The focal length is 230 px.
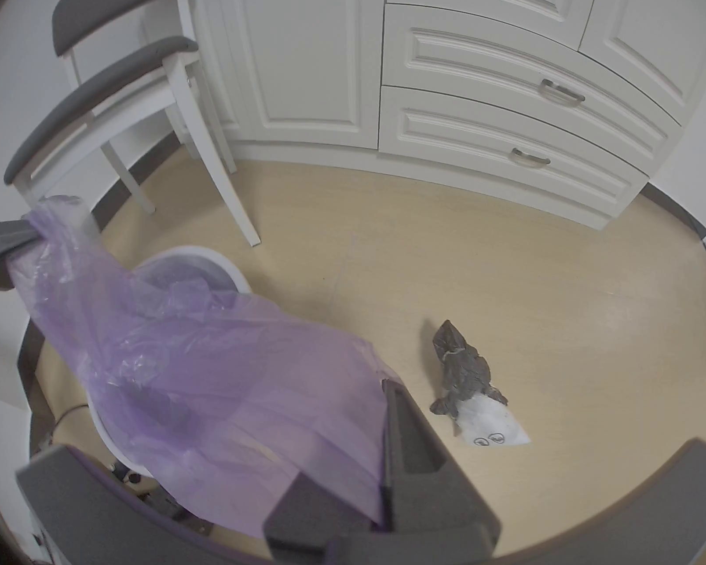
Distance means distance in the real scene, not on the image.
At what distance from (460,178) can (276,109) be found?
0.56 m

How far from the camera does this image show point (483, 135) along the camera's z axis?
1.393 ft

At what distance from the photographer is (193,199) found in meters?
0.64

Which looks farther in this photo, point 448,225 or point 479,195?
point 479,195

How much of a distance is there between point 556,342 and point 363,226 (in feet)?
1.67

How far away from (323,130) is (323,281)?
41.9cm

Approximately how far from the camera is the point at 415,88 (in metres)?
0.39

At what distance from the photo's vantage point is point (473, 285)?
0.44 m

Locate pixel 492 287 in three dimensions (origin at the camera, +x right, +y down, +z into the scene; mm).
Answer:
(300, 14, 438)

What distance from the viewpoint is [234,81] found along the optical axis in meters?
0.46

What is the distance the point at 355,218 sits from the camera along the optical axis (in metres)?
0.55

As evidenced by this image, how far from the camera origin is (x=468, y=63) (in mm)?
300

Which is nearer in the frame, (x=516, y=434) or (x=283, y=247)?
(x=516, y=434)

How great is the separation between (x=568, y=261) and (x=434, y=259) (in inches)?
15.79

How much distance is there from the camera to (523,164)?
44.4cm

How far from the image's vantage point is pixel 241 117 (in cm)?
55.9

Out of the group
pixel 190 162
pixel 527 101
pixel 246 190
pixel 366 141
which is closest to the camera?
pixel 527 101

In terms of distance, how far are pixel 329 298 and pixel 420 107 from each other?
475 mm

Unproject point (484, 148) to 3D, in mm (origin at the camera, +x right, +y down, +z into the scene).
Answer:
(322, -330, 454)

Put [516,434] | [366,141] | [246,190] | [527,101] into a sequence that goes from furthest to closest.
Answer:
[246,190], [366,141], [527,101], [516,434]

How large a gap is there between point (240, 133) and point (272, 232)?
397 mm

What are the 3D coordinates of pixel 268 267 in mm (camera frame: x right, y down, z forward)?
(-188, -31, 493)

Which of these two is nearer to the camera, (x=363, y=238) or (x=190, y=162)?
(x=363, y=238)
